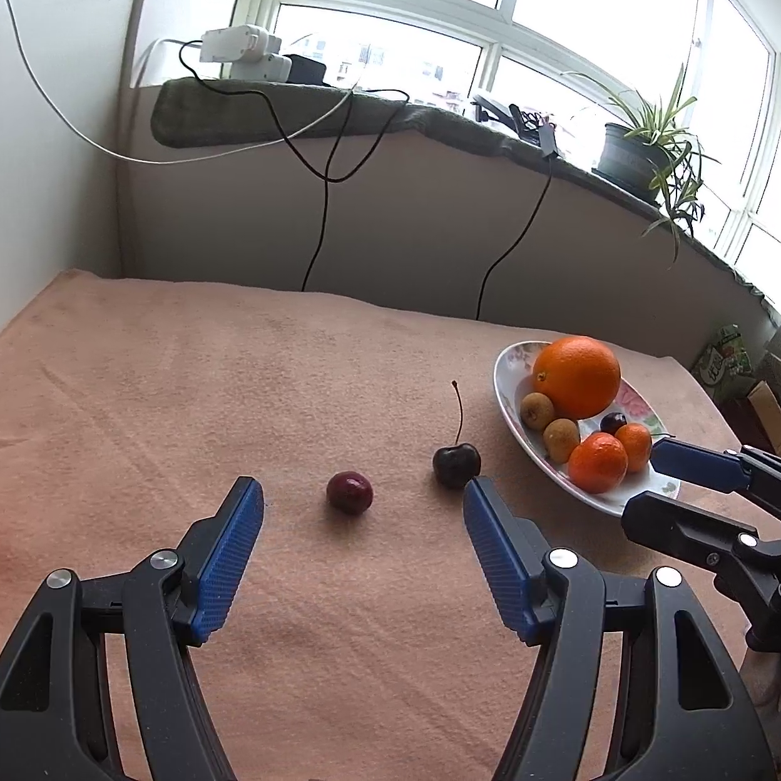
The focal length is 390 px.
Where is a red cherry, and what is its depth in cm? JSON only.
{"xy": [351, 492], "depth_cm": 18.4}
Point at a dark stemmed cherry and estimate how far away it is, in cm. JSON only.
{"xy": [457, 465], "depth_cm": 20.8}
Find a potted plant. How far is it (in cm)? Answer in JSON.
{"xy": [648, 149], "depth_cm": 38.3}
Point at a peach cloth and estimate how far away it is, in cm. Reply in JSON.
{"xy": [183, 393], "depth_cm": 22.5}
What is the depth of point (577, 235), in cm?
46.3
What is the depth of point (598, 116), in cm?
93.7
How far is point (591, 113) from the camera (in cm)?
93.3
